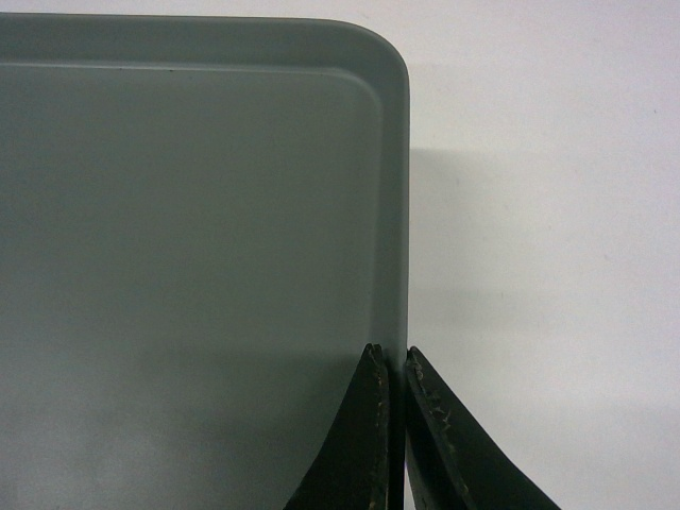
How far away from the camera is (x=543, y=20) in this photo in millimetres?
301

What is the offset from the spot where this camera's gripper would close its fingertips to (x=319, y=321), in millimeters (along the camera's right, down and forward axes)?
(-17, -7, 14)

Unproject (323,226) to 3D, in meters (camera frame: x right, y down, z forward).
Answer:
(-0.008, -0.011, 0.130)

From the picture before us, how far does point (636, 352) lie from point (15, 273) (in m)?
0.22

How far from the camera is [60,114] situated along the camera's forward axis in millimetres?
156

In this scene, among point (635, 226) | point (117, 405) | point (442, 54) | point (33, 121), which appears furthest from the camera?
point (442, 54)

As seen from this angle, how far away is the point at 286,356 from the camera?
110 millimetres

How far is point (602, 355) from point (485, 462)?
0.447 ft

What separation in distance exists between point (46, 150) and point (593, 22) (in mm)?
339

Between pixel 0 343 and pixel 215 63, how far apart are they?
0.390 feet

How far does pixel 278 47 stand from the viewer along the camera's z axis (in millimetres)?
158

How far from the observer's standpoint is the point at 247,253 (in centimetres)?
12.5

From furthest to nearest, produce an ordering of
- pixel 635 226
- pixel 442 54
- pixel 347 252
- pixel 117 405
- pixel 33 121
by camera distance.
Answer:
pixel 442 54 > pixel 635 226 > pixel 33 121 > pixel 347 252 > pixel 117 405

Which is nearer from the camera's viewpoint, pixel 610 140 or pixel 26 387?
pixel 26 387

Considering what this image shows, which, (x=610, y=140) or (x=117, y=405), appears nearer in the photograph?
(x=117, y=405)

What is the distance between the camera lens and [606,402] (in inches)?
6.51

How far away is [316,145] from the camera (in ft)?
0.48

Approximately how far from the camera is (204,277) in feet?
0.40

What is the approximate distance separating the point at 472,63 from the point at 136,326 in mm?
260

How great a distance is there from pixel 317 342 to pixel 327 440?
1.70 inches

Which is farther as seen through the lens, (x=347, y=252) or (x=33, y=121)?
(x=33, y=121)

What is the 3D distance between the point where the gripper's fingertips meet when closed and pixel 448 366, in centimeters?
8.1

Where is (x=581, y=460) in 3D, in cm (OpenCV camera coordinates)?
(8.6, 7.3, 15.7)

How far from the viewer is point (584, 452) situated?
15.8 cm

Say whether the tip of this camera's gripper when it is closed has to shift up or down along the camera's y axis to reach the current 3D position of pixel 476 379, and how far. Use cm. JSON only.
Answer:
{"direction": "down", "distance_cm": 2.4}

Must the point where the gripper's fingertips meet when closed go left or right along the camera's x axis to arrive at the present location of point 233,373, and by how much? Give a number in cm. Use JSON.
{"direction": "left", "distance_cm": 3.8}

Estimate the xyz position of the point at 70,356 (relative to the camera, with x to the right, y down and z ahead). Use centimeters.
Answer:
(-7.1, 2.4, 10.9)
